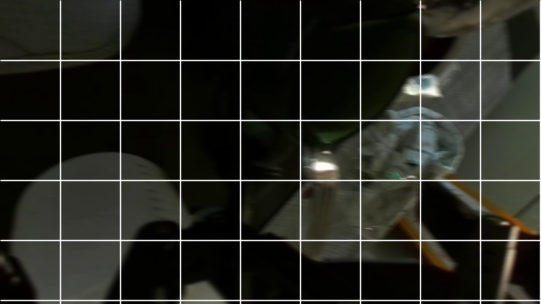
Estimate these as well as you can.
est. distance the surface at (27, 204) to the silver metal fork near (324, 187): 17.5 cm.
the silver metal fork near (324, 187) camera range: 16.2 cm.
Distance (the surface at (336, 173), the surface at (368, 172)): 27.5 cm.
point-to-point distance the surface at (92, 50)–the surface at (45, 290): 12.2 cm.
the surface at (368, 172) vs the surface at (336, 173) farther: The surface at (368, 172).
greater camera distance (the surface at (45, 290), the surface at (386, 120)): The surface at (386, 120).
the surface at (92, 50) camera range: 17.5 cm.
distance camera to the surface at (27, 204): 19.0 cm.
